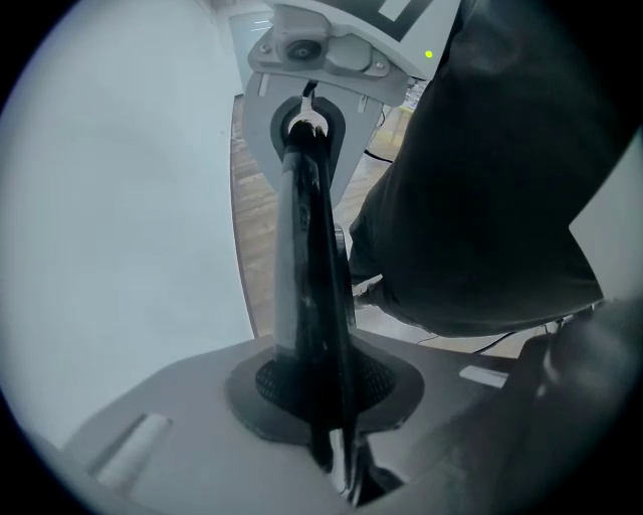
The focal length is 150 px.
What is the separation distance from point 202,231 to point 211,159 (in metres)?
0.735

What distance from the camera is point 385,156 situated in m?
1.648

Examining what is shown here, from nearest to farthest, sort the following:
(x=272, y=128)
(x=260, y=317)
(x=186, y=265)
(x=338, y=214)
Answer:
1. (x=272, y=128)
2. (x=186, y=265)
3. (x=260, y=317)
4. (x=338, y=214)

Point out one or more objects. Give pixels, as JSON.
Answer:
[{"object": "bar", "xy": [306, 292]}]

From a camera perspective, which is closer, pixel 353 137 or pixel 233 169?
pixel 353 137

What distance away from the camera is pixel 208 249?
670 mm

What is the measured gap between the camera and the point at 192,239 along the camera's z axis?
0.557 meters

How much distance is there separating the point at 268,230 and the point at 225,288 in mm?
582

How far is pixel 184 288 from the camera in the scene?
1.419ft

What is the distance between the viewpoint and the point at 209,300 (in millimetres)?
557

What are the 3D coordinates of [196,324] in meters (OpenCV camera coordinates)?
(-0.444, 0.254, 0.428)

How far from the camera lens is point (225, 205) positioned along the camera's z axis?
1.046 metres

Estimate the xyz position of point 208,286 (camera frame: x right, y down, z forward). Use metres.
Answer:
(-0.500, 0.146, 0.586)

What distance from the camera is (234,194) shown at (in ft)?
4.285

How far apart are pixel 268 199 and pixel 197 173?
2.137 feet

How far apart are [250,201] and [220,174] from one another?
35.7 centimetres

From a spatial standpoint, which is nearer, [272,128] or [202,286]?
[272,128]

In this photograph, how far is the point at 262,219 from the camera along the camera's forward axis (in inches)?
47.40
